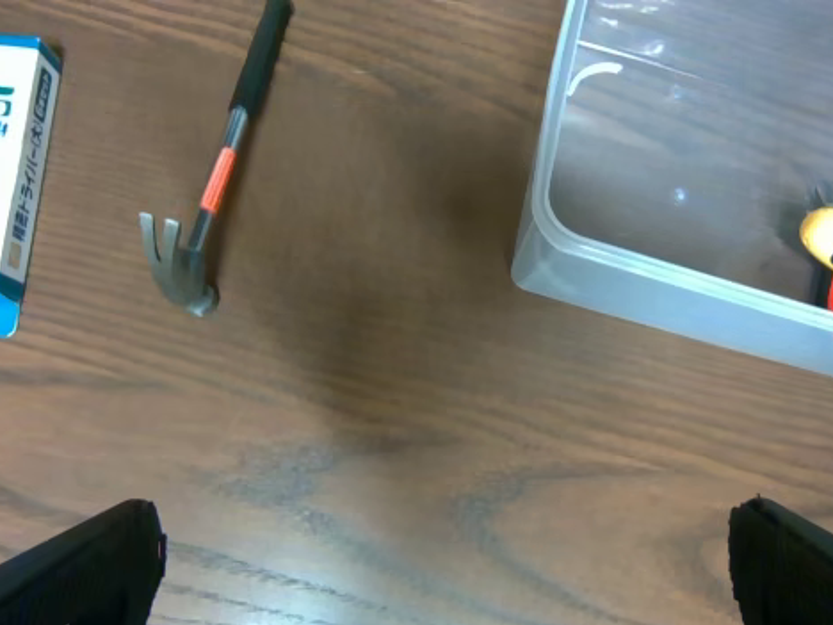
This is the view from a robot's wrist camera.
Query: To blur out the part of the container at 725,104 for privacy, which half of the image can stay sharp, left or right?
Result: Left
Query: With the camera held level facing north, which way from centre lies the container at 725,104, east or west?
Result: East
